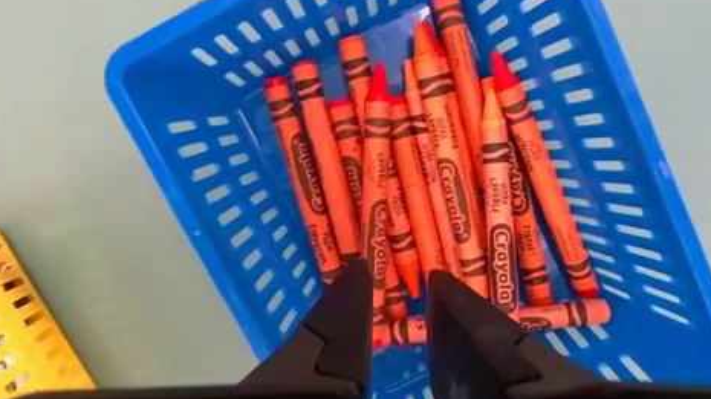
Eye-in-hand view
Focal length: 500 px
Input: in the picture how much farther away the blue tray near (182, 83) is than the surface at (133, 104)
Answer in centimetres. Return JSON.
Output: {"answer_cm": 2.2}
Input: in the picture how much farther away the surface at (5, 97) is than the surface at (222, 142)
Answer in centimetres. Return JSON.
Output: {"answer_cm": 2.5}
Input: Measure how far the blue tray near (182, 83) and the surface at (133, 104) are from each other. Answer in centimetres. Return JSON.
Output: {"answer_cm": 2.5}
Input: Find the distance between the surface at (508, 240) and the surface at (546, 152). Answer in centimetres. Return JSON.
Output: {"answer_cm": 3.1}
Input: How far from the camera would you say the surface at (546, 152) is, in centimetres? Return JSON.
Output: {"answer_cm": 15.7}
